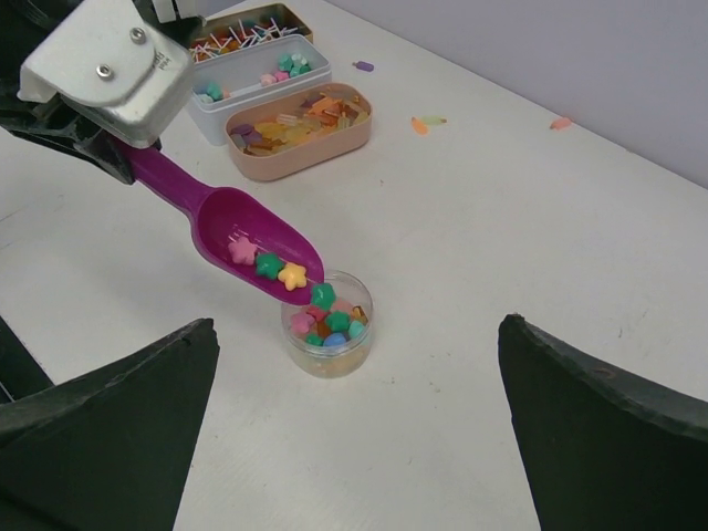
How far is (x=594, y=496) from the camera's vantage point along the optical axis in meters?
0.087

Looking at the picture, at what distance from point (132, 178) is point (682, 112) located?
63.7 centimetres

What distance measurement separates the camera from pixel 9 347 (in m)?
0.460

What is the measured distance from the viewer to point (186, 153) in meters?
0.628

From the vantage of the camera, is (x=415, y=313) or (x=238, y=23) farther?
(x=238, y=23)

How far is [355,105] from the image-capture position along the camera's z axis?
0.641 metres

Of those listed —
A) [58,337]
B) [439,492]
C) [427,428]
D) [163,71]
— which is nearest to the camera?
[163,71]

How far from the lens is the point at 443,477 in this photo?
0.395m

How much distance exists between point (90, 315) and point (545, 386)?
0.483 m

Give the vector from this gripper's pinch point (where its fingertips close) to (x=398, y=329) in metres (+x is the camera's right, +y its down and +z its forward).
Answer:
(0.044, 0.045, 0.329)

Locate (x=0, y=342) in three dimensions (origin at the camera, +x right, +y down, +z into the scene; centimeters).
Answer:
(-34.3, 7.5, 46.3)

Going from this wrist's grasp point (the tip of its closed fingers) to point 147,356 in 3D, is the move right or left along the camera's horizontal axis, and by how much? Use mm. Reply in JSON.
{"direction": "left", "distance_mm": 47}

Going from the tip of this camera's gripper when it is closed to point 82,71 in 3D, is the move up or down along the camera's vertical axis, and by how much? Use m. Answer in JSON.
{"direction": "up", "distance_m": 0.094}

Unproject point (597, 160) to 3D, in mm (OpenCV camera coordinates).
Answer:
(331, -142, 641)

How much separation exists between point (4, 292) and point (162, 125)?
0.411 m

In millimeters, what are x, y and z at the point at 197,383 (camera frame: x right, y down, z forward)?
(-43, 32, 130)

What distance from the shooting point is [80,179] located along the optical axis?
0.594 m

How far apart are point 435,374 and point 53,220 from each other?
0.464 metres

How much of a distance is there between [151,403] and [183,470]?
29 mm

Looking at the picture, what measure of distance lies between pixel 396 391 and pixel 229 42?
610mm

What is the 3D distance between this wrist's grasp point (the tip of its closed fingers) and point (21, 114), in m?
0.222

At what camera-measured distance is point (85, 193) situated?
1.905 ft

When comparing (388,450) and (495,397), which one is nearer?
(388,450)

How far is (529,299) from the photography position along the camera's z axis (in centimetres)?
50.4

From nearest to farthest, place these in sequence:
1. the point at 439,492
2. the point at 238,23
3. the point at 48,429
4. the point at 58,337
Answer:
1. the point at 48,429
2. the point at 439,492
3. the point at 58,337
4. the point at 238,23

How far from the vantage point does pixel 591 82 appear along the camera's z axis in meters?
0.649

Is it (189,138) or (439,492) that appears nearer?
(439,492)
